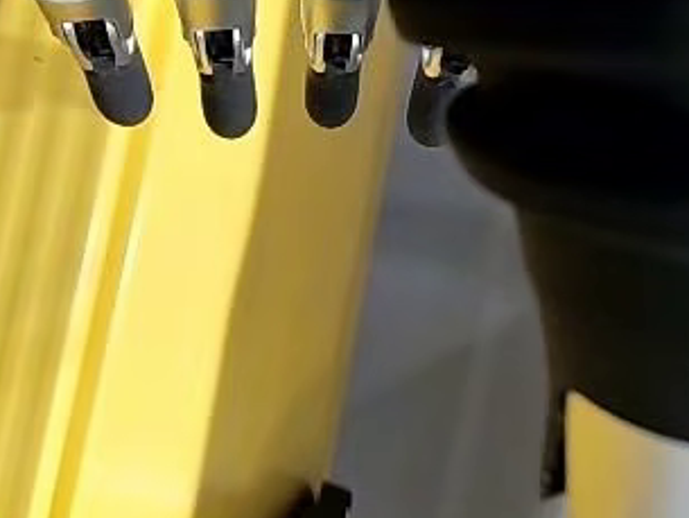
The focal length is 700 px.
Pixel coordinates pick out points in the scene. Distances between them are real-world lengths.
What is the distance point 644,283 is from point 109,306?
152mm

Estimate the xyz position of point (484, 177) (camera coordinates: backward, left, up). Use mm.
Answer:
(-65, -12, 7)

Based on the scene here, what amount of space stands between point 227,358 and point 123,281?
10.2 centimetres

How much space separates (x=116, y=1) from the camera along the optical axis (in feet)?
0.42

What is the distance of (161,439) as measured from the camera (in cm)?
23.3

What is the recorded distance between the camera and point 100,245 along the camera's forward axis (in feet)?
0.58

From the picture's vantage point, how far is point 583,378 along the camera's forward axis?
67mm

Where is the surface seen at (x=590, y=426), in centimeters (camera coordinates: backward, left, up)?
(-6.9, -2.3, -1.6)

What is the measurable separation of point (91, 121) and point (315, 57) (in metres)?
0.06

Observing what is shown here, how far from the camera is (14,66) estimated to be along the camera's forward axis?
0.562 feet

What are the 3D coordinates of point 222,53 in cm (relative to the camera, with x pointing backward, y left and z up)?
(-15.3, 2.7, 4.5)

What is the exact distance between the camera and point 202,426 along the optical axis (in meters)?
0.27

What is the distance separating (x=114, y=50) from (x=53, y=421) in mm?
95

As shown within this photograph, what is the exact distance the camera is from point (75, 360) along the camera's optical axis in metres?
0.18

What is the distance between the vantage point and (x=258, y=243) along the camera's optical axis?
0.29 m

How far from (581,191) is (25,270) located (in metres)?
0.15

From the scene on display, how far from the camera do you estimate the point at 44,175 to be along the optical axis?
173mm
